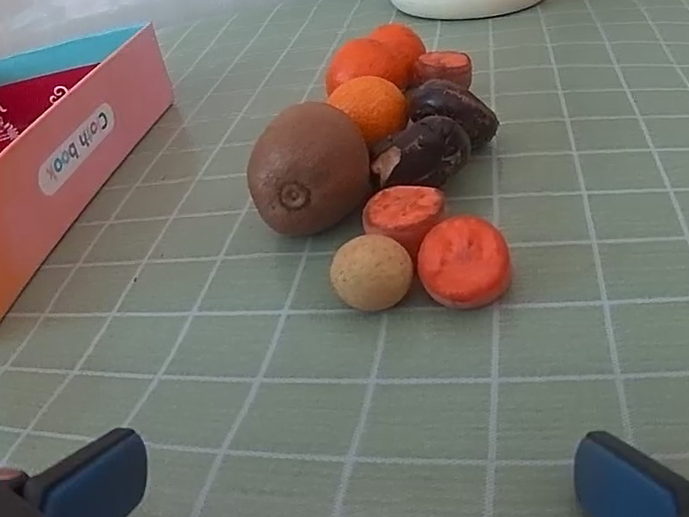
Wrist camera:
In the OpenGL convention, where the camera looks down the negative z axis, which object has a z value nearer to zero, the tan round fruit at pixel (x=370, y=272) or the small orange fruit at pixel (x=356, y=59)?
the tan round fruit
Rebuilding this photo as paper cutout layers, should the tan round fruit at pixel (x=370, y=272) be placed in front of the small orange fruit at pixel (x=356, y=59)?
yes
